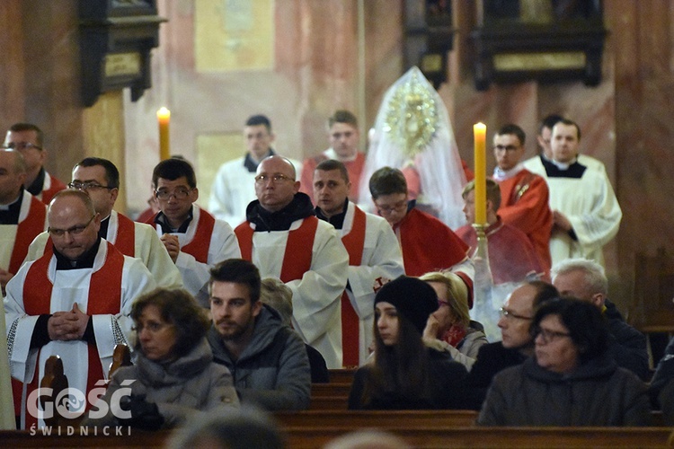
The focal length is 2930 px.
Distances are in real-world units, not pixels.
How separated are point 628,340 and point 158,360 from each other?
3084mm

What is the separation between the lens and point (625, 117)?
25.8m

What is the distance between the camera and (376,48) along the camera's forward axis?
2737 centimetres

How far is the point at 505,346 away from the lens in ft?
37.6

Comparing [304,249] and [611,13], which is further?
[611,13]

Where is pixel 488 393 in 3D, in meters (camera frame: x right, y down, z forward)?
(0.53, 0.60, 10.34)

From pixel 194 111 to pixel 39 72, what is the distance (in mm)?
10264

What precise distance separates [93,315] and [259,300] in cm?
118

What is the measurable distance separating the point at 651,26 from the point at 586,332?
15.3m

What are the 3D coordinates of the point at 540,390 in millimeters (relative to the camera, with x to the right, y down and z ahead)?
(716, 583, 10312)

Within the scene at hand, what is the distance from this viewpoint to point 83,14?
763 inches

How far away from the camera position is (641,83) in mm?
25594

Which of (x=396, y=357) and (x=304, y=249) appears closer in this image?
(x=396, y=357)

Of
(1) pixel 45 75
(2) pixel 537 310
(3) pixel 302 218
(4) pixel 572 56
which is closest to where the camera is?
(2) pixel 537 310

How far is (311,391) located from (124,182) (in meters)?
9.31

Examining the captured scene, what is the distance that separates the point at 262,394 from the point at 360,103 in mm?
17273

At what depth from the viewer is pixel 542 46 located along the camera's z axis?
2527cm

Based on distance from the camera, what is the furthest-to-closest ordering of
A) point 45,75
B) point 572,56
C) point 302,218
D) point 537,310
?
point 572,56, point 45,75, point 302,218, point 537,310

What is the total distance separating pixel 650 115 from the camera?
25.7 meters

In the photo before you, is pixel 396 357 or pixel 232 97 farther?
pixel 232 97

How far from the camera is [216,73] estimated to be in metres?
29.5

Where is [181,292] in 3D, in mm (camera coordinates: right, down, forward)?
(-558, 244, 10547)

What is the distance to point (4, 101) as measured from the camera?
1870 cm
